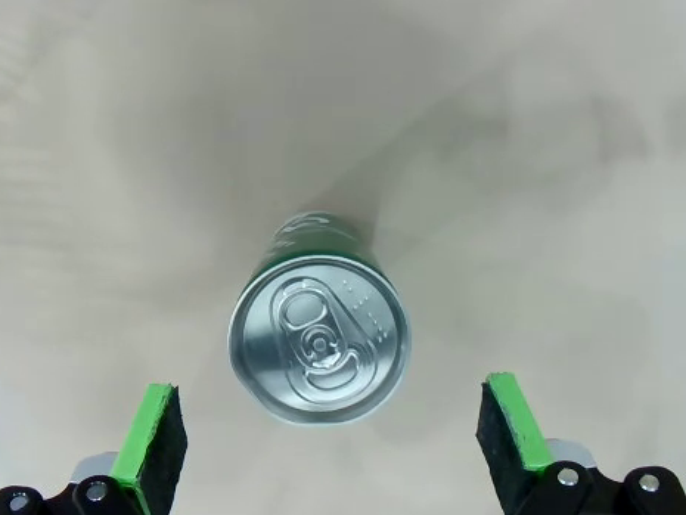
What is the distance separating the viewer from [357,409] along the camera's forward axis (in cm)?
15.5

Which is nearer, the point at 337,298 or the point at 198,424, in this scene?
the point at 337,298

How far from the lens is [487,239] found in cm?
28.0

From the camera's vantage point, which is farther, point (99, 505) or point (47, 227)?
point (47, 227)

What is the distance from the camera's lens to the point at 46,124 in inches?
10.28

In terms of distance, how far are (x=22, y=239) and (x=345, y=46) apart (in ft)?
0.700

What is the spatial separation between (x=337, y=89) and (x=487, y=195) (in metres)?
0.096

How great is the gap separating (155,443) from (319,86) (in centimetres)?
20.0

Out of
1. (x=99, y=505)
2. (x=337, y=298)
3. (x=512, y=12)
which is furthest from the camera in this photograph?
(x=512, y=12)

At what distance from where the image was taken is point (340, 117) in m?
0.265

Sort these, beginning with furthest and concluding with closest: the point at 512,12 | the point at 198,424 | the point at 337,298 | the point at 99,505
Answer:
the point at 198,424
the point at 512,12
the point at 337,298
the point at 99,505

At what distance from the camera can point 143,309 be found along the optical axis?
28.5 cm

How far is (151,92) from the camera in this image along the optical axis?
260 millimetres

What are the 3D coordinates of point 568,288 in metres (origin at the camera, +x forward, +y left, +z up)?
(0.287, -0.129, -0.018)

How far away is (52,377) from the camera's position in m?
0.293

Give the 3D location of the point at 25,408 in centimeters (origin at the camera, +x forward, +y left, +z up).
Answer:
(29.8, 20.7, -10.0)

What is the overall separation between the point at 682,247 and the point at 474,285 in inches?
5.46

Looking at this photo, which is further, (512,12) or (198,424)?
(198,424)

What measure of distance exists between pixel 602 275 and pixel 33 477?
39.5cm

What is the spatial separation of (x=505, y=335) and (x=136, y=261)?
0.687 feet

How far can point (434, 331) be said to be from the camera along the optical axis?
290mm

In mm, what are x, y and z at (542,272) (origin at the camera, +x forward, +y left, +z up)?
(284, -111, -9)

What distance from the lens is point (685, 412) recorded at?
1.014 ft
